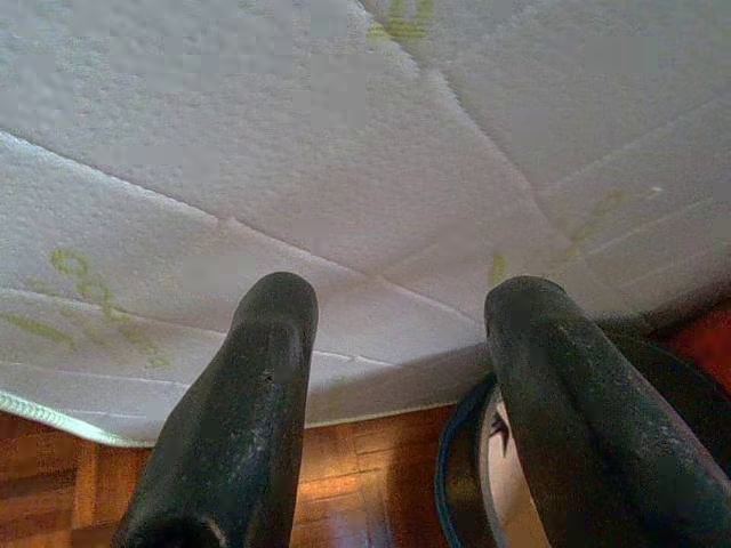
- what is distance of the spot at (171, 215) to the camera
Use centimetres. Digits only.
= 19.9
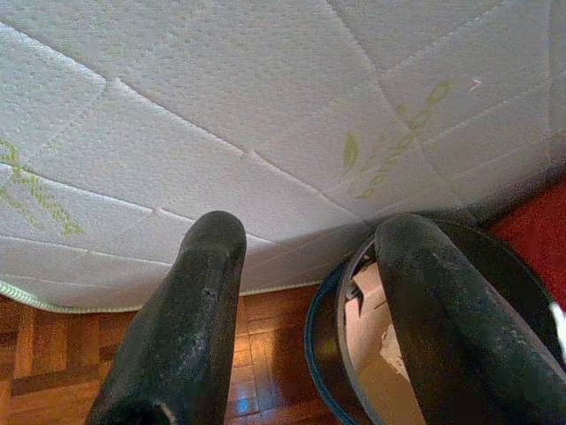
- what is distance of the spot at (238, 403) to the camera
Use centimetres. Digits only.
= 59.3
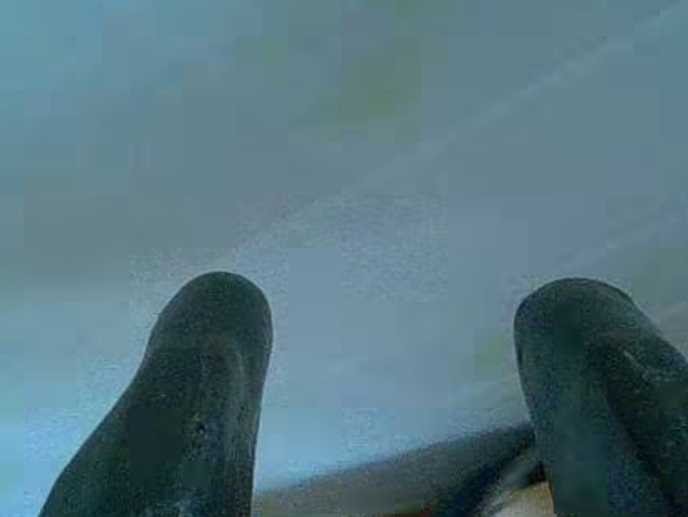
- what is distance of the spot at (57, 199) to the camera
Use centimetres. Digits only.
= 15.3
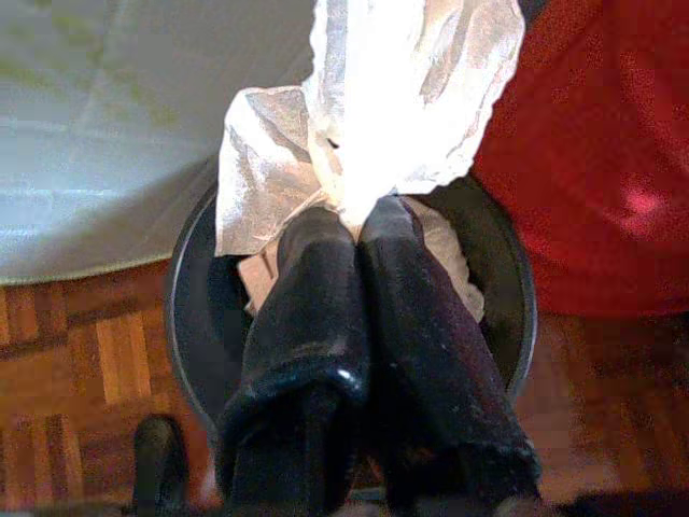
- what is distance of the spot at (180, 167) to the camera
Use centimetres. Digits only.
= 39.5
